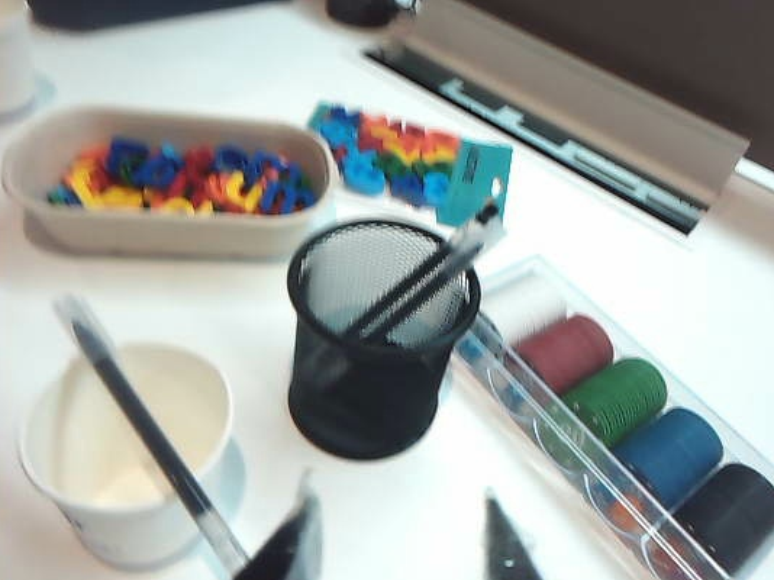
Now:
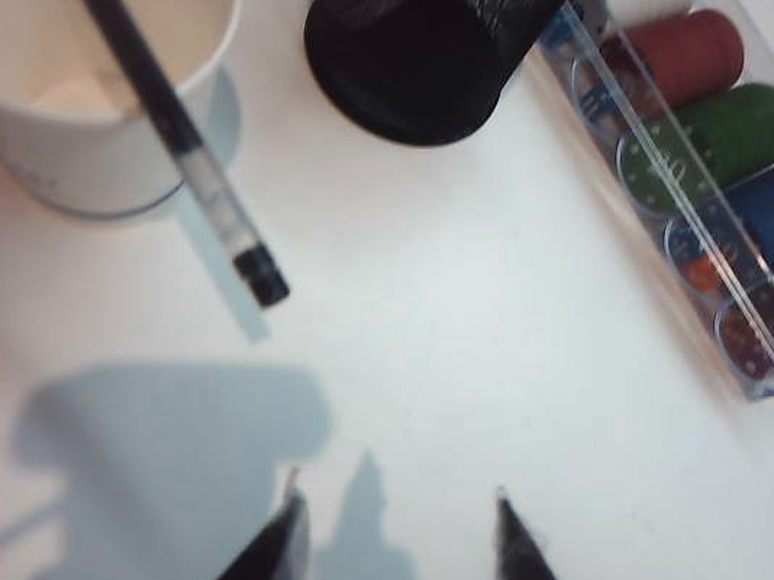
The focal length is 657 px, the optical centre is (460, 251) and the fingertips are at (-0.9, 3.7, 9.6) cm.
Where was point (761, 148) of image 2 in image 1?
[639, 407]
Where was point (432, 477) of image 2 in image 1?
out of view
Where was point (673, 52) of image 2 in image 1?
[552, 353]
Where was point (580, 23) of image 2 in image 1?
[483, 346]
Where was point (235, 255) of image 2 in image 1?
[235, 575]
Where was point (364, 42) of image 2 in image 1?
[327, 398]
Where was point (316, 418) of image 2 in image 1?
out of view
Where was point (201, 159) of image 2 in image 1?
[211, 516]
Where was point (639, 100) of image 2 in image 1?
[536, 392]
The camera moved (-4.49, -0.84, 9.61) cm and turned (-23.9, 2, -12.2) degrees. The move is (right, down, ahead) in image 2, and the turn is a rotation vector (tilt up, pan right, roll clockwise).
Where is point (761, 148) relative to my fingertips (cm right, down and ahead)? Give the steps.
In image 1: (639, 407)
Lens distortion: small
Without the rotation = (639, 407) rotated by (23.9, -2, 12.2) degrees = (604, 162)
Parallax in x = 604 - 761 = -157 px
Pixels from centre = 604 - 460 = 144 px
Depth = (focal length * move right - pixels from centre * move ahead) / parallax = (657 * (-4.49) - 144 * 9.61) / (-157) = (-2949.93 - 1383.84) / (-157) = -4333.77 / (-157) = 27.6 cm
Right of the camera = (x - centre x) * depth / focal length = (761 - 460) * 27.6 / 657 = 12.6 cm
Down from the camera = (y - centre y) * depth / focal length = (148 - 251) * 27.6 / 657 = -4.3 cm
Offset = (right, down, depth) - fingertips = (12.6, -4.3, 27.6) - (-0.9, 3.7, 9.6) = (13.5, -8.0, 18.0) cm
Between the fingers? no
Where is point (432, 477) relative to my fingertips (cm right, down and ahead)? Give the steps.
In image 1: out of view, so can't triangulate
Depth by eye ≈ 21.8 cm
Right of the camera = (x - centre x) * depth / focal length = (432 - 460) * 21.8 / 657 = -0.9 cm
Down from the camera = (y - centre y) * depth / focal length = (477 - 251) * 21.8 / 657 = 7.5 cm
Offset = (right, down, depth) - fingertips = (-0.9, 7.5, 21.8) - (-0.9, 3.7, 9.6) = (0.0, 3.8, 12.2) cm
Between the fingers? no
